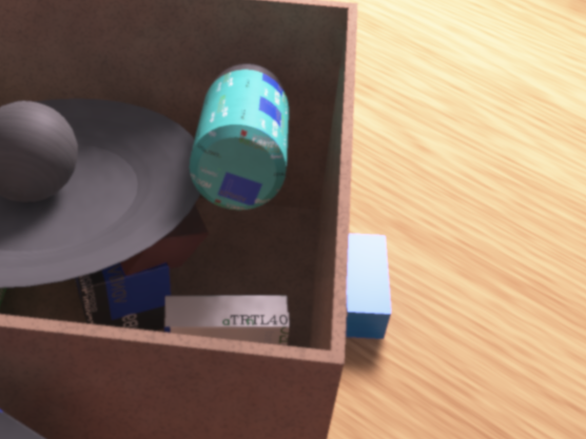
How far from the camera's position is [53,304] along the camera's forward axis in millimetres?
675

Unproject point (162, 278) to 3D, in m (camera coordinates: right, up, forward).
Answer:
(-0.096, -0.044, 0.618)

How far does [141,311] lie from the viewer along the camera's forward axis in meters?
0.638

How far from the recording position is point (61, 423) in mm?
480

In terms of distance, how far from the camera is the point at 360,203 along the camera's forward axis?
0.777 meters

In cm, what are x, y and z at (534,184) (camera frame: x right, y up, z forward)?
(22.8, 3.3, 80.8)

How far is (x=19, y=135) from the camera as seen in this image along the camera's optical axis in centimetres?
51.8

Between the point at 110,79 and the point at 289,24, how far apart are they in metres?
0.155

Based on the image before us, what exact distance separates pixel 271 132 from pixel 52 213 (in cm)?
15.7

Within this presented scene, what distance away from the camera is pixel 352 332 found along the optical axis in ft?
2.212

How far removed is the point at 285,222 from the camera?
751 mm

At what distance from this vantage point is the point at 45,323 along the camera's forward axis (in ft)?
1.342

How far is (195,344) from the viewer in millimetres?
408

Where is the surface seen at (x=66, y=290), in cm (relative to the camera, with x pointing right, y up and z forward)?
(-18.7, -5.8, 68.5)
